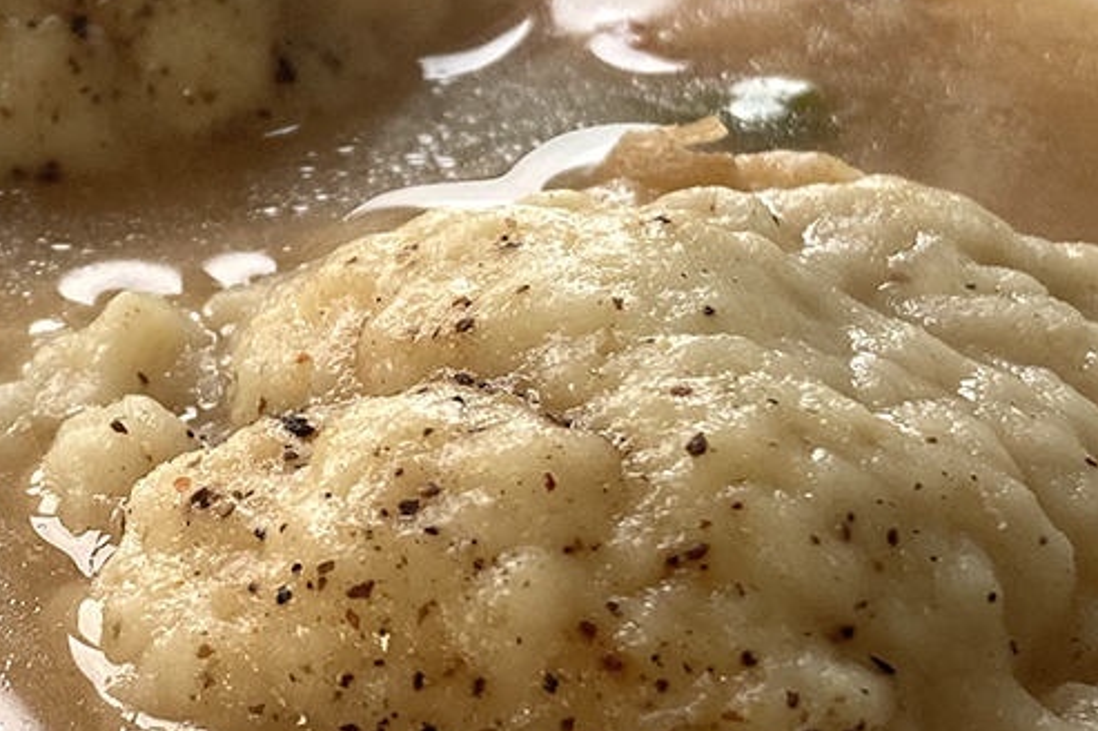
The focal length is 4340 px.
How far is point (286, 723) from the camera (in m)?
0.211
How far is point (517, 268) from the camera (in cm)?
22.7
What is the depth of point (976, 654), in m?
0.213
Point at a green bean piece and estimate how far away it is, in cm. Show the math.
Location: (756, 112)
Endpoints: (658, 94), (838, 125)
Size in the image = √((838 − 658)² + (125 − 94)²) = 183 px
True size ≈ 1.1 cm
Distance = focal length × true size / size in the image = 4340 × 1.1 / 183 = 26.1 cm
